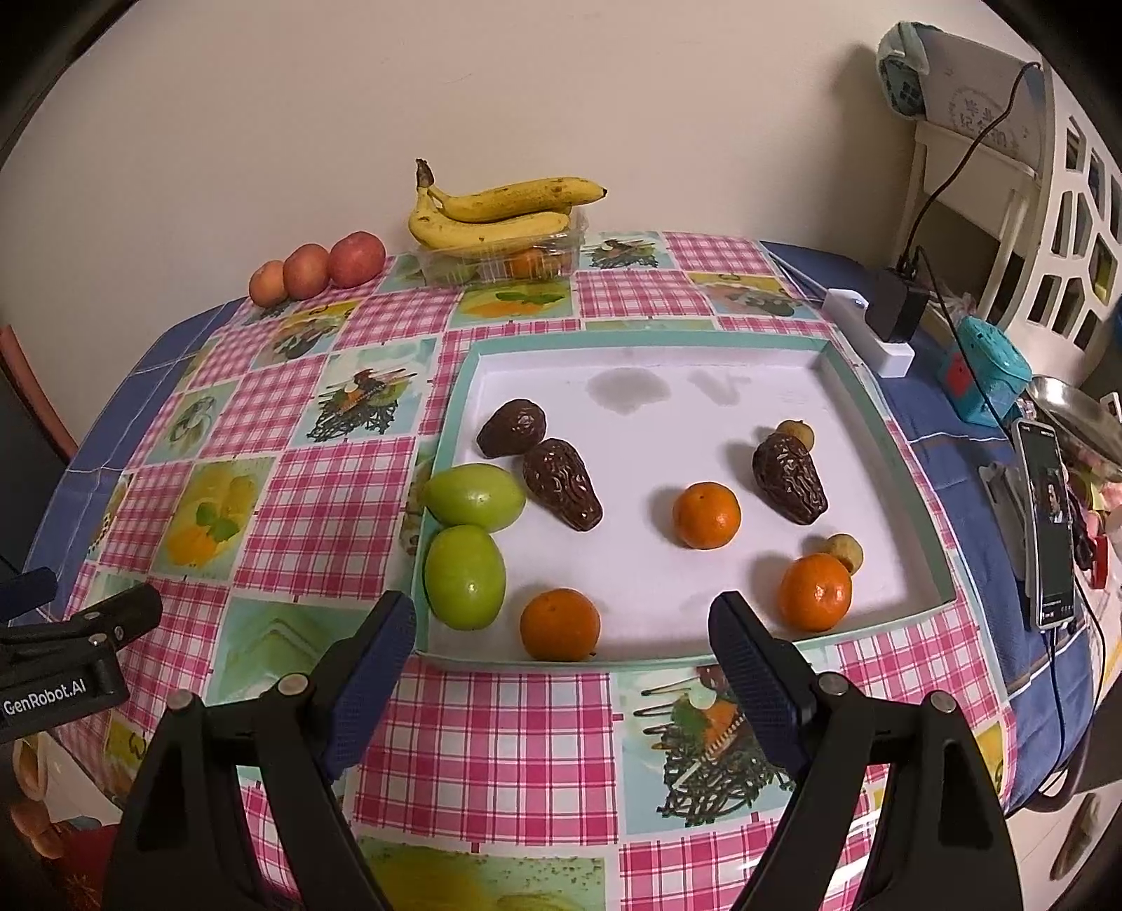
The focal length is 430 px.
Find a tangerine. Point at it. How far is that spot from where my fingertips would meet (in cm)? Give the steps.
Where the fingertips would meet: pixel (562, 600), depth ~ 12.9 cm
Tangerine: pixel (707, 510), depth ~ 20.4 cm
Ahead = object depth - fingertip depth = 20.4 - 12.9 = 7.5 cm
Right of the fingertips ~ 7.2 cm
Down from the fingertips ~ -2.2 cm
Distance = sqrt(ahead**2 + right**2 + down**2) = sqrt(7.5**2 + 7.2**2 + (-2.2)**2) = 10.6 cm
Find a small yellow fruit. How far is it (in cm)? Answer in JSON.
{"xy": [839, 545], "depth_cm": 19.3}
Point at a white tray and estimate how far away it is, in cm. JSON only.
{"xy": [664, 413], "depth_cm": 28.5}
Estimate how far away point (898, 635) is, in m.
0.176
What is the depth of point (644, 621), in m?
0.201
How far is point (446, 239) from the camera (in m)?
0.372
